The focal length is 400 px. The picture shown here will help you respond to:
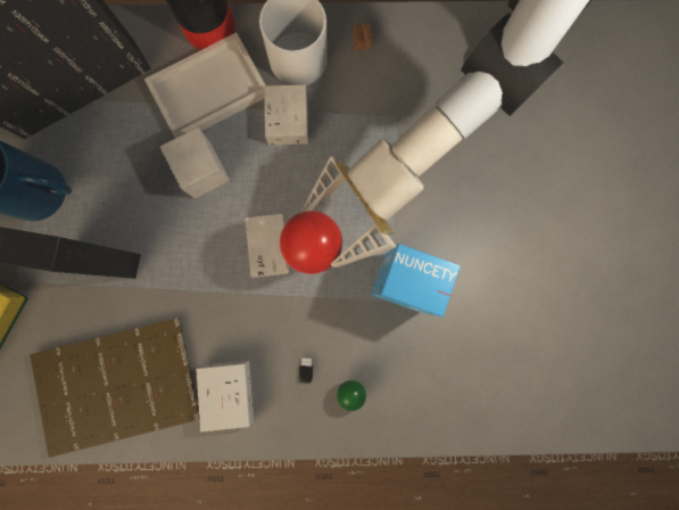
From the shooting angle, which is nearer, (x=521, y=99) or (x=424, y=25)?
(x=521, y=99)

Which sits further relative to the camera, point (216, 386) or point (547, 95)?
point (547, 95)

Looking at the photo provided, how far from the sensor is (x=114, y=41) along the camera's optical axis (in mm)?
518

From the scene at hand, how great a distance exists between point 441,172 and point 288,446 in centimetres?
44.2

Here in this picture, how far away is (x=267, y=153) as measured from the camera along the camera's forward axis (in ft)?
1.92

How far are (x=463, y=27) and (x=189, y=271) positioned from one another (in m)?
0.54

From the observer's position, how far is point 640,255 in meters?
0.58

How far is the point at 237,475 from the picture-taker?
1436 mm

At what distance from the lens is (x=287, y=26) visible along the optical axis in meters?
0.58

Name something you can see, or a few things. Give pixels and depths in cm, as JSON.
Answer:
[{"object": "box", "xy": [195, 163], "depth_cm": 52.6}, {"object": "ball", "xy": [352, 395], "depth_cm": 51.6}, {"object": "tray", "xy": [207, 87], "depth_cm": 59.0}, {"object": "block", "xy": [362, 36], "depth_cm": 58.1}]

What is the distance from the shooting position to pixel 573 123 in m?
0.60

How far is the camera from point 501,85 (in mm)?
372

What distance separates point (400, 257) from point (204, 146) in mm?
296

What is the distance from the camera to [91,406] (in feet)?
1.76

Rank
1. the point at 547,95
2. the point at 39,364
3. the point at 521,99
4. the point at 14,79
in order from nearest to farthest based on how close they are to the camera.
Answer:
the point at 521,99 < the point at 14,79 < the point at 39,364 < the point at 547,95

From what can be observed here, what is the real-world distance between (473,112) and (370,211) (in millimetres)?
138

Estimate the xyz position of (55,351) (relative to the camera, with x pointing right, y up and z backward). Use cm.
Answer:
(-38.9, -13.1, -54.4)

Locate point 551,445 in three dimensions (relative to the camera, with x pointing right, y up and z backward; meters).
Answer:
(0.291, -0.262, -0.552)
